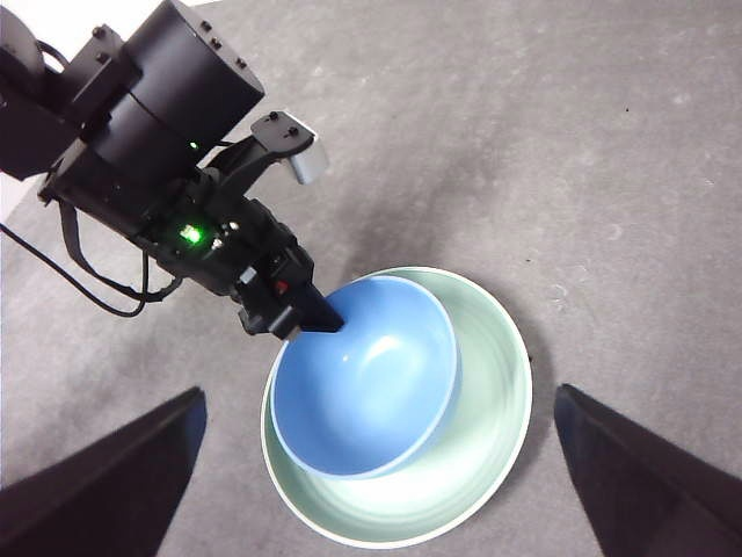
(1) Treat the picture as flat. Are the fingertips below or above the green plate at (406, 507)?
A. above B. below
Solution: A.
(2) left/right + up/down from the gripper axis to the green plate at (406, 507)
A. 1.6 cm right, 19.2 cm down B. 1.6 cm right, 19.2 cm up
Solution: A.
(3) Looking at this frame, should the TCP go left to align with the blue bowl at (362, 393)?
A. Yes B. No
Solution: A.
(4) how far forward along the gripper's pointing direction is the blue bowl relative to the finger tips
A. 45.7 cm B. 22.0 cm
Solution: B.
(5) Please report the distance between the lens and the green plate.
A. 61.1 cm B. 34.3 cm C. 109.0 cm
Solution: B.
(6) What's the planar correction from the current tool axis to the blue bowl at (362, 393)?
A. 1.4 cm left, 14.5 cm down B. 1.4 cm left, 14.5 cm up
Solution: A.
